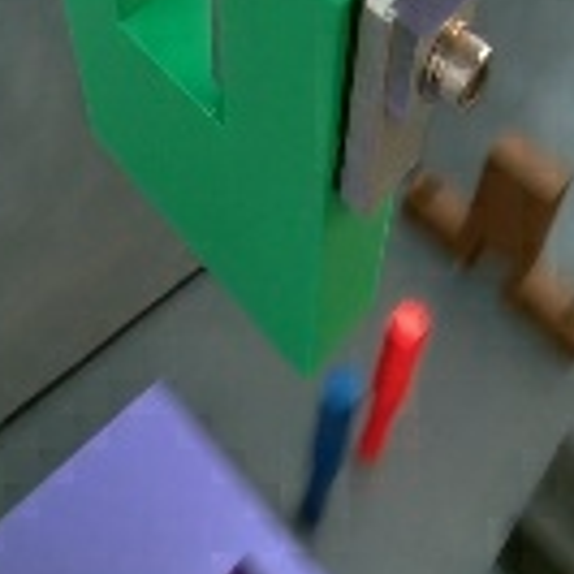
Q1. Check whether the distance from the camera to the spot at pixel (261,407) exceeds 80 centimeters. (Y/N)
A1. N

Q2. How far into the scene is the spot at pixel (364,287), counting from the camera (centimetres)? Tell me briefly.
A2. The camera is 18.4 centimeters from the spot at pixel (364,287).

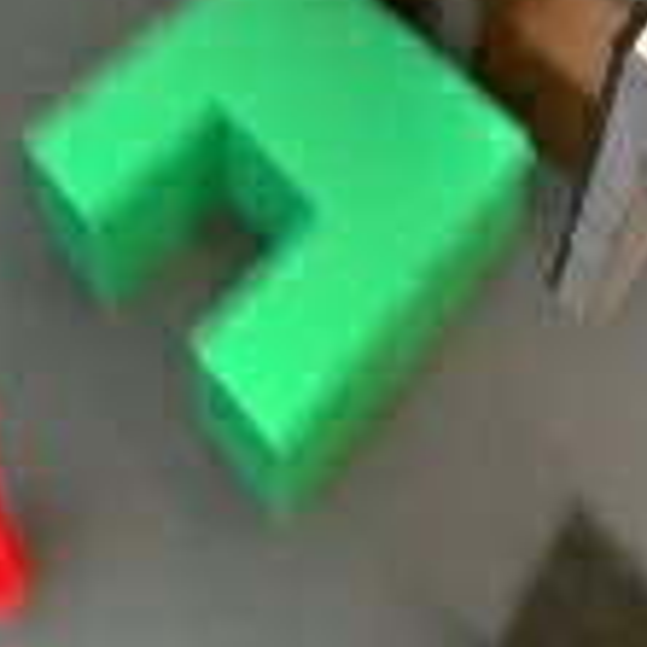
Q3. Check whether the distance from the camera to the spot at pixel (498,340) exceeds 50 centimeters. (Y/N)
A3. N

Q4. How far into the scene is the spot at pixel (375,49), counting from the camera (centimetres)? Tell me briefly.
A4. The camera is 26.4 centimeters from the spot at pixel (375,49).

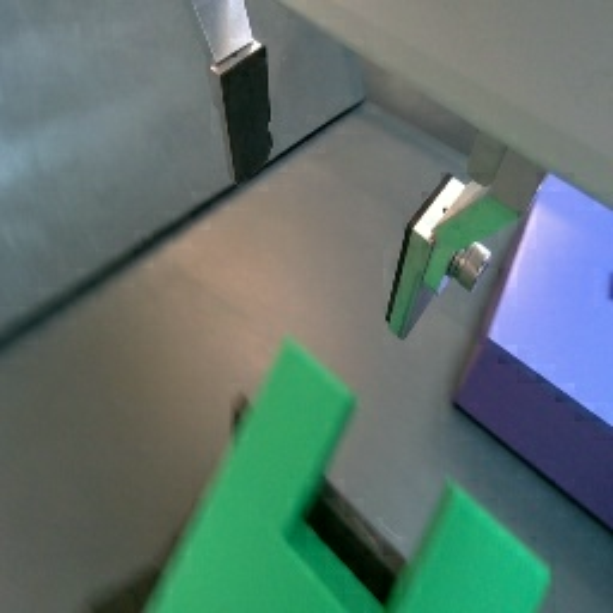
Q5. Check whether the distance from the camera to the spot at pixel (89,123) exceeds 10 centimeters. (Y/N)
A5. Y

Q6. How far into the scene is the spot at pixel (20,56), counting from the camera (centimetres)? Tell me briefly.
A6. The camera is 24.3 centimeters from the spot at pixel (20,56).

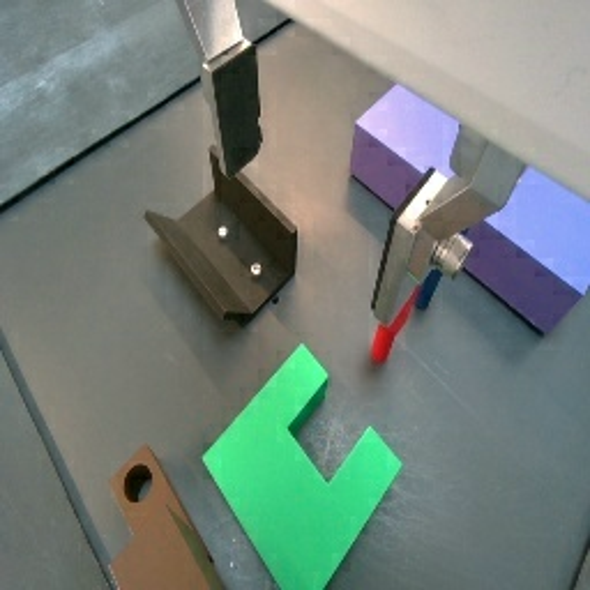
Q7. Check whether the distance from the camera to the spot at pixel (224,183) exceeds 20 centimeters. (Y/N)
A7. Y

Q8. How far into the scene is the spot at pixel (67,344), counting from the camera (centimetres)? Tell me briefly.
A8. The camera is 32.1 centimeters from the spot at pixel (67,344).

